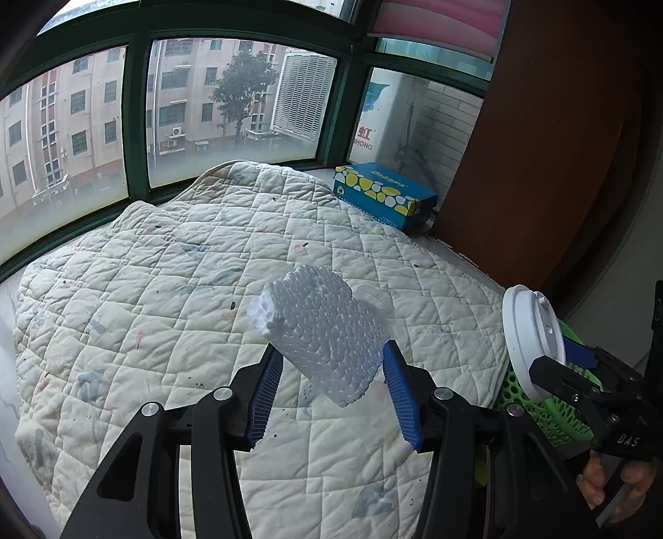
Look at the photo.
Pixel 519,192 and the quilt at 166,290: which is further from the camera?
Pixel 519,192 is the farther one.
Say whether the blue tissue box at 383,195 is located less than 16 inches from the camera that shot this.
nope
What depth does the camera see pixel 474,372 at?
It's about 30.7 centimeters away.
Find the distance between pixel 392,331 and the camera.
Around 34.2 centimeters.
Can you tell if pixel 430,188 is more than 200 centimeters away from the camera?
nope
